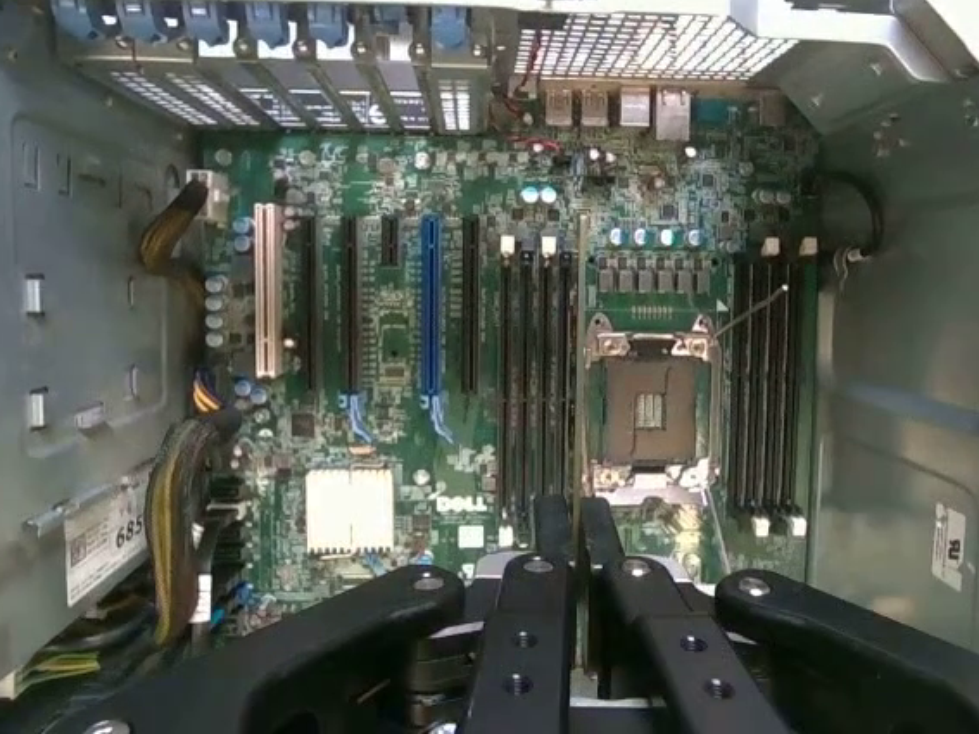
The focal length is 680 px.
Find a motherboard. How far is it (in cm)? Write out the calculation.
Location: (458, 329)
Edges: (203, 381), (813, 343)
Span in the image = √((813 − 203)² + (381 − 343)²) = 611 px
Real span ≈ 31.5 cm
Distance = focal length × real span / span in the image = 680 × 31.5 / 611 = 35.1 cm
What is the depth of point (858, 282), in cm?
33.3
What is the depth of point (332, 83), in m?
0.268
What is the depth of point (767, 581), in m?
0.105
